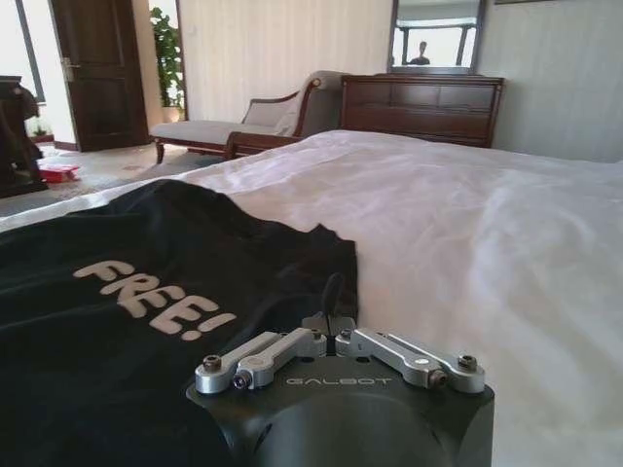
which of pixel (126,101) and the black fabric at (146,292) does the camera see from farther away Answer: pixel (126,101)
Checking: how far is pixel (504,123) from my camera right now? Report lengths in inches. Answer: 116.6
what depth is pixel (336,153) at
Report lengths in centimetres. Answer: 103.7
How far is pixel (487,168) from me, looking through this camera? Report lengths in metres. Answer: 0.938
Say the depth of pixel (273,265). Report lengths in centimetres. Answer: 43.8
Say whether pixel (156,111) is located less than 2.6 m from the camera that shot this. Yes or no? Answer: No.
